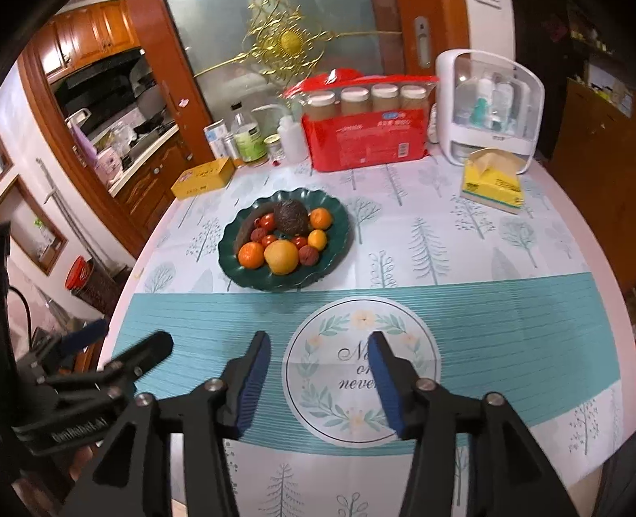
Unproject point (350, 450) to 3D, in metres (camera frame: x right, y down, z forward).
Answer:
(0.037, 0.219, 0.218)

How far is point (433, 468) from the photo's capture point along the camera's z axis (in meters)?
0.042

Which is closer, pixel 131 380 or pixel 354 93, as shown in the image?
pixel 131 380

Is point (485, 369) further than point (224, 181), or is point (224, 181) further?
point (224, 181)

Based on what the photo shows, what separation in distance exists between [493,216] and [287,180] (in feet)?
1.532

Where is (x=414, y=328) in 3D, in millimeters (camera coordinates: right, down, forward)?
(128, 91, 299)

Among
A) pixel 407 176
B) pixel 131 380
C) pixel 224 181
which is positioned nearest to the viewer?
pixel 131 380

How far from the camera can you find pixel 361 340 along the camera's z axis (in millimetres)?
304

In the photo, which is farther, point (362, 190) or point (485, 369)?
point (362, 190)

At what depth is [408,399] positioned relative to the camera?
0.073m

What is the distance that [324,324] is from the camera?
0.330 metres

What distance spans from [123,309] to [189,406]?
540mm

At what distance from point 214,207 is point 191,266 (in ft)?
0.603

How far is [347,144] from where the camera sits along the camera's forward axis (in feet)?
1.625

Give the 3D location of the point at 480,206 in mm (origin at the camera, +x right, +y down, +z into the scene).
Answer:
(324, -109, 412)

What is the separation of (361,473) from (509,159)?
0.567 m

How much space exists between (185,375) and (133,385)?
27.6 cm

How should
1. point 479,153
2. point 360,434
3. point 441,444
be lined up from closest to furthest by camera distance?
point 441,444, point 360,434, point 479,153

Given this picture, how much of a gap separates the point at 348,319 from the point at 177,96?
2.580 ft

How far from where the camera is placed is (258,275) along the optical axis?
39.5cm

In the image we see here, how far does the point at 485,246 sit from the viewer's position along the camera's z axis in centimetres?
35.3

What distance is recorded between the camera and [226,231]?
458 millimetres

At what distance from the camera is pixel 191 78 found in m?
0.514
